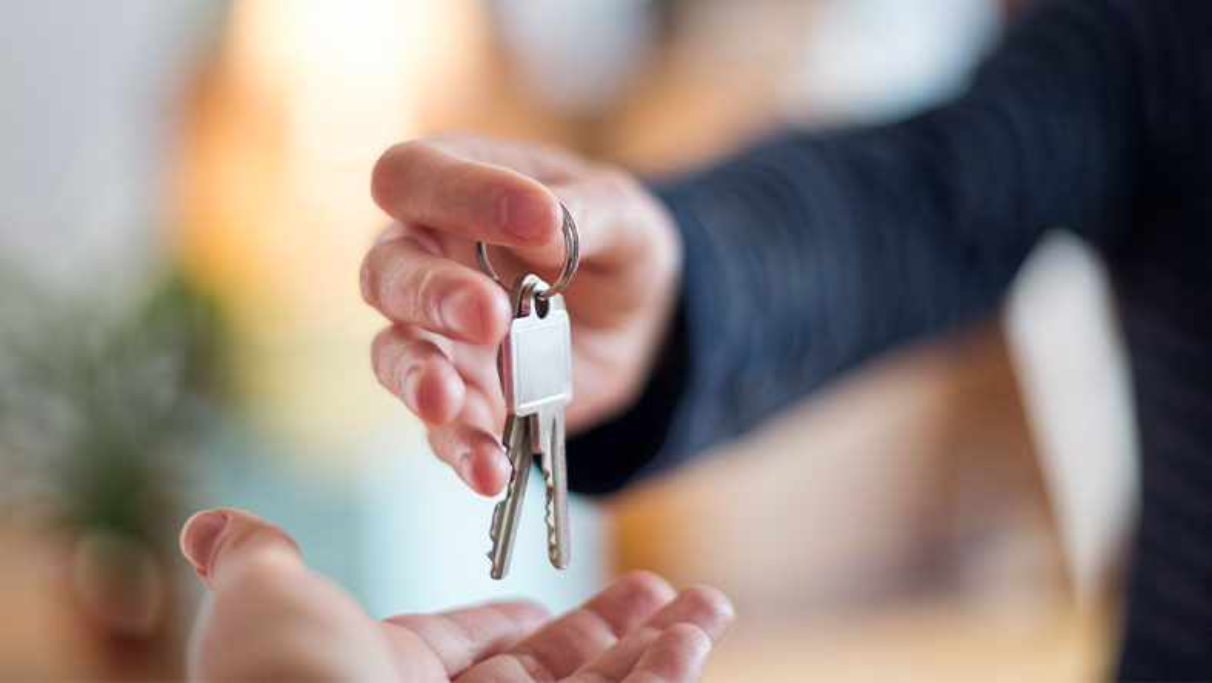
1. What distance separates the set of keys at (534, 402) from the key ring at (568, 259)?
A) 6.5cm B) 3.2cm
B
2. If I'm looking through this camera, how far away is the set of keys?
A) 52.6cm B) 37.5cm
B
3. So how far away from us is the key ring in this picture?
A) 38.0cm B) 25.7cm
A
